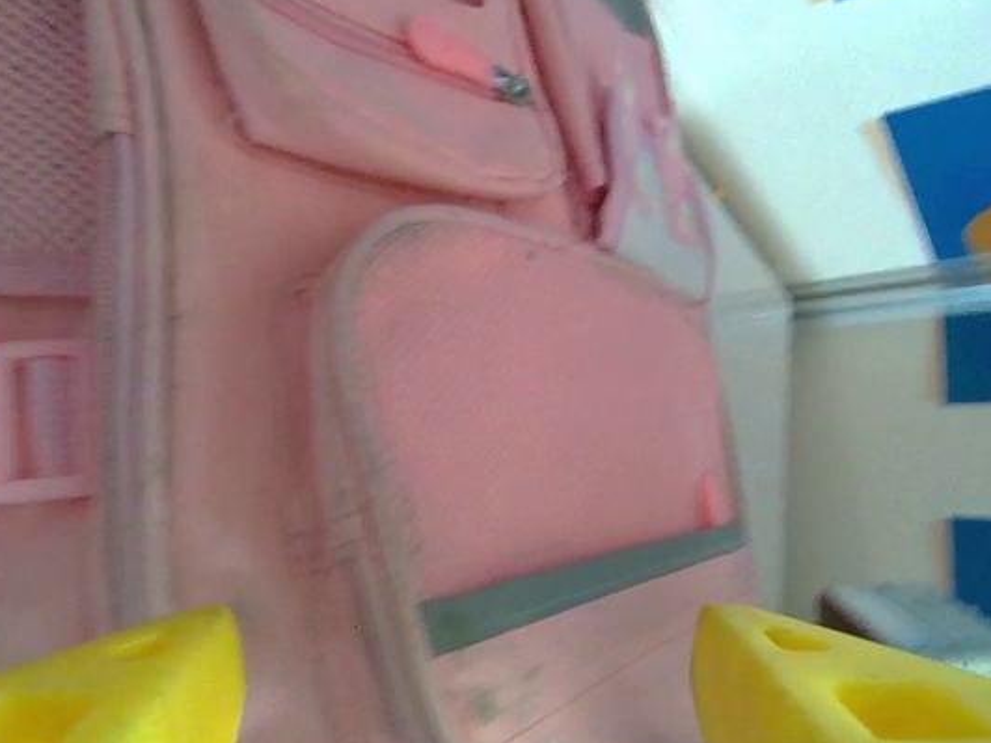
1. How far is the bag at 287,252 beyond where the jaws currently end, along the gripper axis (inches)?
about 2.9 inches
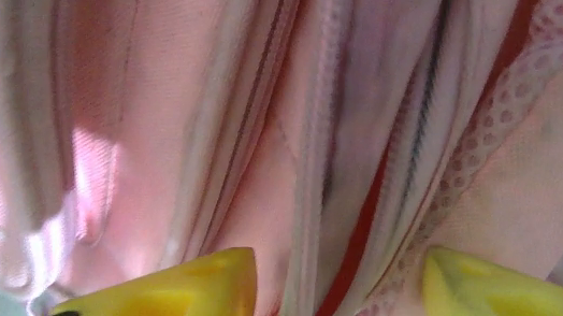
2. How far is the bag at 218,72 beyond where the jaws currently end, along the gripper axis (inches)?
about 0.3 inches
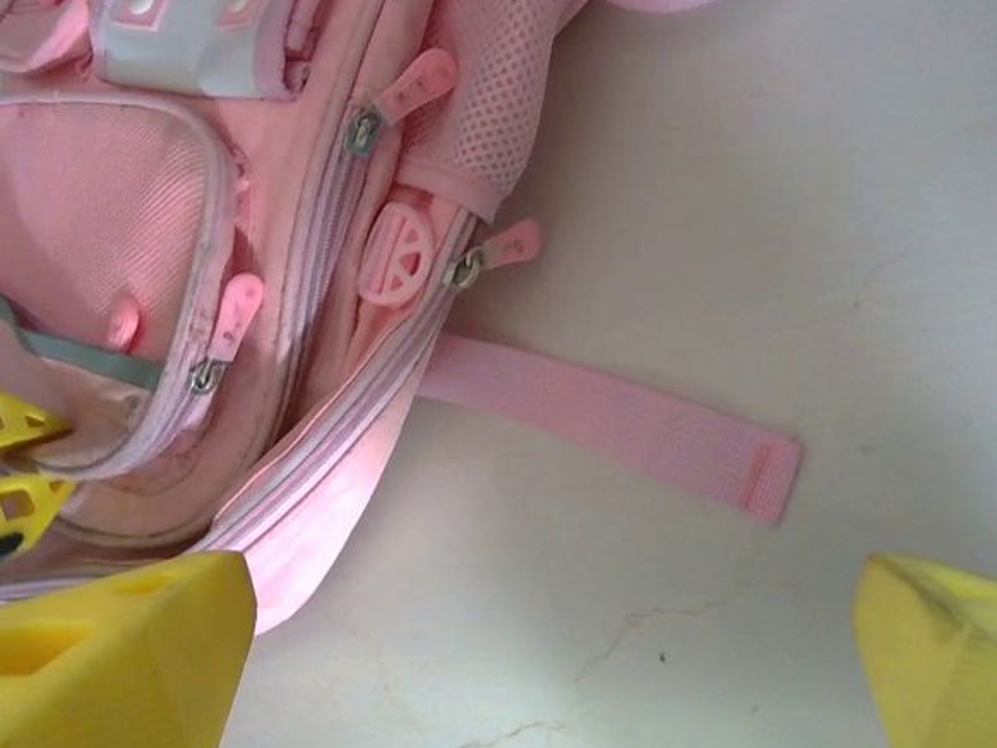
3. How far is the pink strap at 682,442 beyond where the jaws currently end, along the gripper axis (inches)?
about 4.2 inches
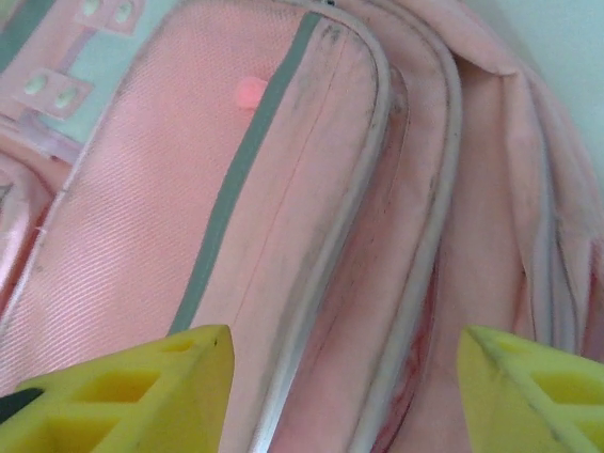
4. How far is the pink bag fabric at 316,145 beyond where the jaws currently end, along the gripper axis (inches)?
about 3.0 inches
